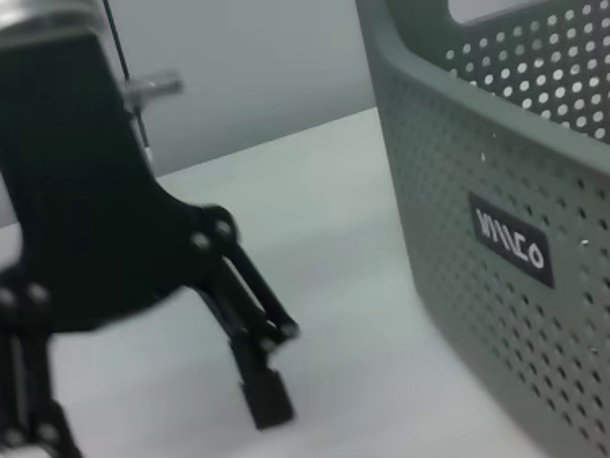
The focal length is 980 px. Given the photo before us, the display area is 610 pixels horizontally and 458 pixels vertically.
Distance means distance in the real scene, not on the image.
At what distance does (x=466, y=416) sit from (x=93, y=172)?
0.216m

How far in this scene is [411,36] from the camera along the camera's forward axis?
1.683 ft

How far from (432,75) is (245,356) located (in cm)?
12.9

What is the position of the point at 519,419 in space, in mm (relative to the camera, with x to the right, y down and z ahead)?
(90, 80, 430)

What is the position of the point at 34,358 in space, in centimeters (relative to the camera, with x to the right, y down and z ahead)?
(-9.3, 4.4, 33.6)

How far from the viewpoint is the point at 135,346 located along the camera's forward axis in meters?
0.562

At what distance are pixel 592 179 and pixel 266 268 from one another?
333 mm

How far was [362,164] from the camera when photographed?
725 mm

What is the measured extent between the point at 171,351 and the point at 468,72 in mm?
224

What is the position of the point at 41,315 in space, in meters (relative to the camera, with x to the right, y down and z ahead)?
(-0.089, 0.029, 0.327)

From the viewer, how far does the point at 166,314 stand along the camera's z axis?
1.927ft

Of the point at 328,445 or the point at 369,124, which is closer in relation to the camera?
the point at 328,445

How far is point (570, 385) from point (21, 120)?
0.708 ft

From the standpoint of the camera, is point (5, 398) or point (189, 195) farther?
point (189, 195)

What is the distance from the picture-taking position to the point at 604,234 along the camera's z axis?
0.307m

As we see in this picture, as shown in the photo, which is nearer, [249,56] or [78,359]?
[78,359]

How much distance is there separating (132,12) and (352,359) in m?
0.402

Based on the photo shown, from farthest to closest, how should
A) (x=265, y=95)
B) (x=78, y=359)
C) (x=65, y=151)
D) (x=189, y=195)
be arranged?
(x=265, y=95) > (x=189, y=195) > (x=78, y=359) > (x=65, y=151)

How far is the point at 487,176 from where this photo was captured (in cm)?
36.9

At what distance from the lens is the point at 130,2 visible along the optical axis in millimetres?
780

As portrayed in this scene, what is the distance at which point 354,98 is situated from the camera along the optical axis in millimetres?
866

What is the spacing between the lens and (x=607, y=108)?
1.862ft

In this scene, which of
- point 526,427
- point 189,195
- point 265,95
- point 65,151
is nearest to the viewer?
point 65,151
